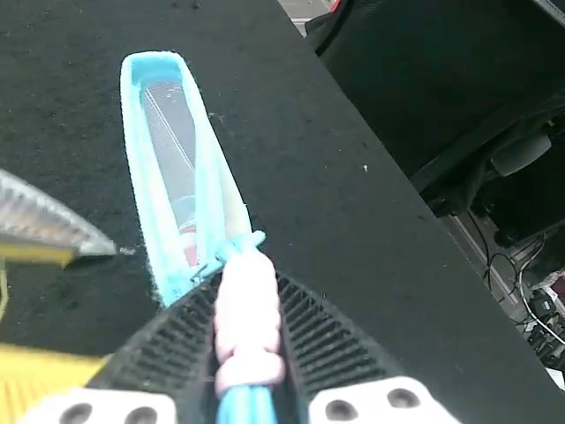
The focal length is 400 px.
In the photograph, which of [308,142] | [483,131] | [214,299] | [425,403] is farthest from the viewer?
[483,131]

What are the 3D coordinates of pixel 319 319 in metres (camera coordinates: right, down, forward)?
(0.011, 0.029, 0.103)

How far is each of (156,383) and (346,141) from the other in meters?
0.425

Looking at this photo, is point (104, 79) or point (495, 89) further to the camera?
point (495, 89)

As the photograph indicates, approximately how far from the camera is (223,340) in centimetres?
9.9

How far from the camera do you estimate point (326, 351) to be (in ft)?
0.302

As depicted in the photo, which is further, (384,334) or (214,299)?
(384,334)

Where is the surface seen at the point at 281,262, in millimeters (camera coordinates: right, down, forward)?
(3, 51, 371)

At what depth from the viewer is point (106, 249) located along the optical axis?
316 millimetres

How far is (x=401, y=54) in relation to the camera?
2.237 ft

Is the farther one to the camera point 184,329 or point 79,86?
point 79,86

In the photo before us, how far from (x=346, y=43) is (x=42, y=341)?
679 mm

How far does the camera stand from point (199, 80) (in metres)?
0.430

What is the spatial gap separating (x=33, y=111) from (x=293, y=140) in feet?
0.814

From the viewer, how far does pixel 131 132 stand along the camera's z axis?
0.172 m

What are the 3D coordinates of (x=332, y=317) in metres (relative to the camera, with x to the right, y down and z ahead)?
(0.014, 0.028, 0.104)

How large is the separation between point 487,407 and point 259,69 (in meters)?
0.430

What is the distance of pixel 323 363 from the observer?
0.088 meters

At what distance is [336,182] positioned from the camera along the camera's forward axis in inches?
17.40

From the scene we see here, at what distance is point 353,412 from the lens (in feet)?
0.245

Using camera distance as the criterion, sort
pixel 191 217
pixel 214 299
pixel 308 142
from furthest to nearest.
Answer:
pixel 308 142 → pixel 191 217 → pixel 214 299

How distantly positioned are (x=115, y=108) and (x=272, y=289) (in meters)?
0.324

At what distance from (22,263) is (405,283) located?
34.3cm
